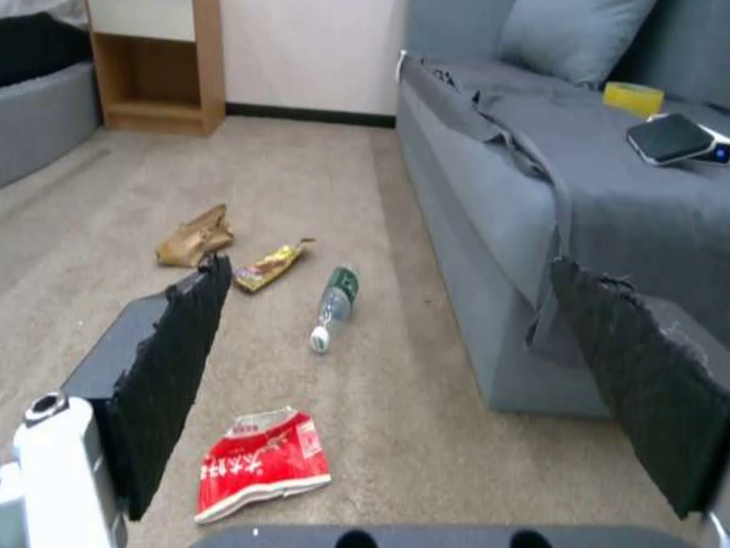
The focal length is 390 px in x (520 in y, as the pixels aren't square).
I'm wondering how far point (410, 374) is from point (599, 345). Give it in centimeters.
61.7 centimeters

For point (16, 117) and point (656, 374), which is farther from the camera?
Point (16, 117)

What's the distance to point (410, 374) from the camera position? Give it in centimeters.
70.9 centimeters

Quick one: depth of point (409, 123)? Give it in centimeters.
136.1 centimeters

Given 200 centimeters, is point (446, 56) nearer the camera than that?
Yes

